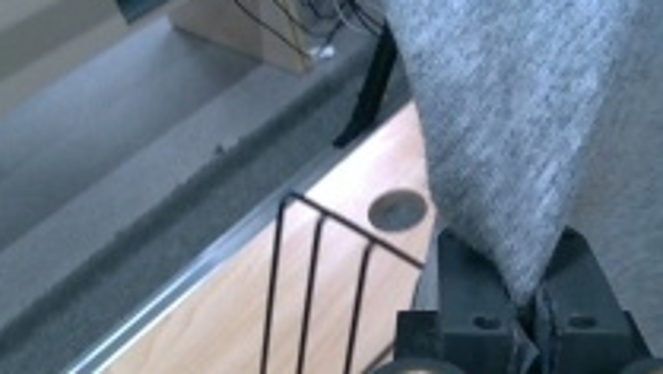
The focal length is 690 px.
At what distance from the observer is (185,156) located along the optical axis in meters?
1.687

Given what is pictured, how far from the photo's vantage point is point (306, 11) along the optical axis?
196.6 centimetres

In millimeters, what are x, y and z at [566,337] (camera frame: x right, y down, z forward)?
(27, 17, 75)

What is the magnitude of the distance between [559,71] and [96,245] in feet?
5.044

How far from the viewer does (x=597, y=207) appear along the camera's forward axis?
115 millimetres

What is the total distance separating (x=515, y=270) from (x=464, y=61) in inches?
1.14

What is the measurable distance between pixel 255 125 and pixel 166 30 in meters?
0.627

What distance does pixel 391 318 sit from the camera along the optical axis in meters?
0.486

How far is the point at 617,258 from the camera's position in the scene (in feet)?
0.427

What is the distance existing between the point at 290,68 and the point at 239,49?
19.3cm

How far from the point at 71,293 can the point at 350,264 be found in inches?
41.57

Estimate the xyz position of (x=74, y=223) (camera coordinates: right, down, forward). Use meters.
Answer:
(-0.551, 0.084, 1.597)

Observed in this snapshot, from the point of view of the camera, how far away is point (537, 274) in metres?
0.089

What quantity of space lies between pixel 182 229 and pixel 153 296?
0.175m

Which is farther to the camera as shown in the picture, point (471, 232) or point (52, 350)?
point (52, 350)

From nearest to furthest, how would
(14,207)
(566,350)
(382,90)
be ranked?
(566,350), (382,90), (14,207)

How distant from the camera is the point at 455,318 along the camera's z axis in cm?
8.1

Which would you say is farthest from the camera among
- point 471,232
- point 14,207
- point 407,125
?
point 14,207

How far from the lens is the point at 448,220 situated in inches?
3.93

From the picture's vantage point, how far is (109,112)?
74.52 inches

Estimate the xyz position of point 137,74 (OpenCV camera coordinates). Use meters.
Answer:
(-0.517, -0.303, 2.007)

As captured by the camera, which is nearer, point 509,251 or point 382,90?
point 509,251

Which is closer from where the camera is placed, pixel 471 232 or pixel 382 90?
pixel 471 232
